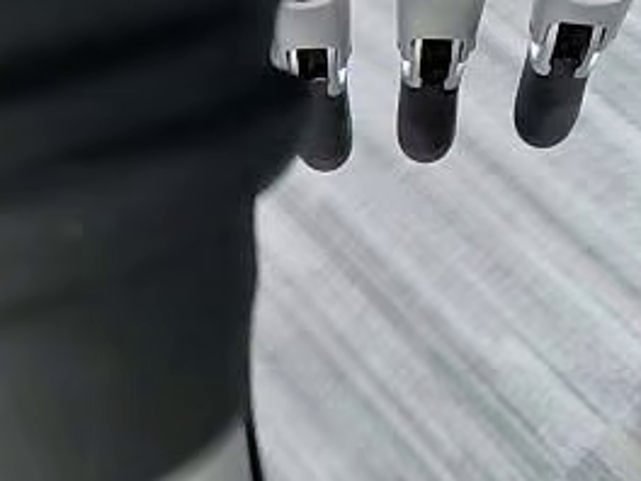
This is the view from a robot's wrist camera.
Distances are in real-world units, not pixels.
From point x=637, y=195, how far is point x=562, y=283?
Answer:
roughly 8.1 cm
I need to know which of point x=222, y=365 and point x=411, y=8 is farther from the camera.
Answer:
point x=411, y=8
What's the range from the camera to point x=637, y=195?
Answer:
roughly 50.3 cm
